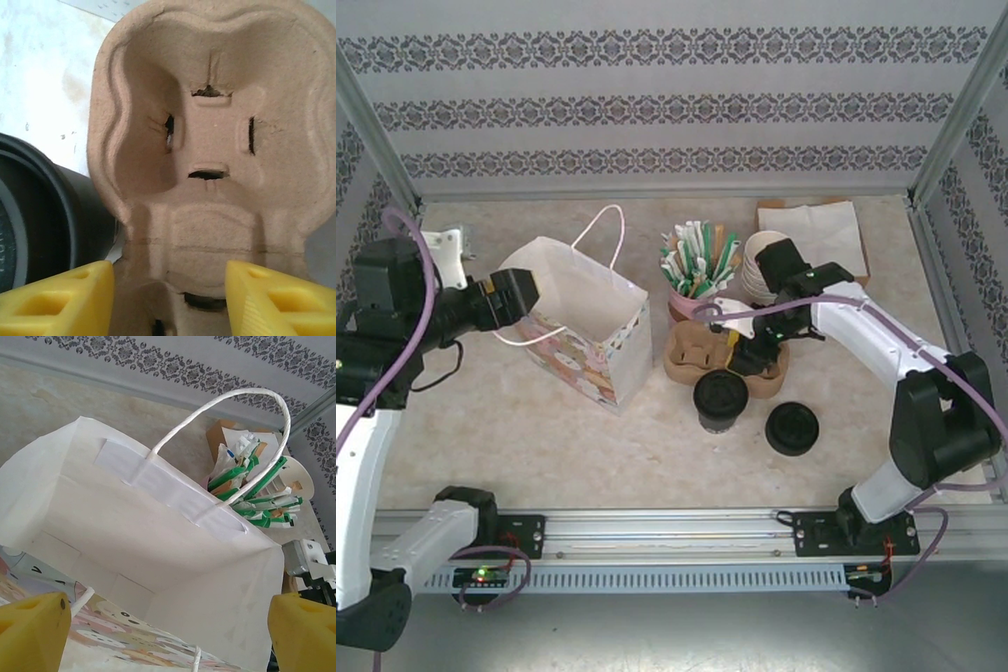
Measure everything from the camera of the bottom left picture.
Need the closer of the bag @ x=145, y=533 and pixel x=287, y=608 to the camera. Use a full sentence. The bag @ x=145, y=533 and pixel x=287, y=608 differ in depth, and the closer of them is pixel x=287, y=608.
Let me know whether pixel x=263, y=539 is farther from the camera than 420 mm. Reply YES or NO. NO
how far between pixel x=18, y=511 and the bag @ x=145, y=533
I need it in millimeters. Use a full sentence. Between pixel x=18, y=511 and the bag @ x=145, y=533, the distance is 138 mm.
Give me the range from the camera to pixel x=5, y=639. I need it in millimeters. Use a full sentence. Measured from the camera, pixel x=5, y=639 is 61 mm away.
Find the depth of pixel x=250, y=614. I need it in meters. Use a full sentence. The camera sees pixel x=250, y=614 at a depth of 0.24 m.
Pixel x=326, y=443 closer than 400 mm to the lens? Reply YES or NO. NO
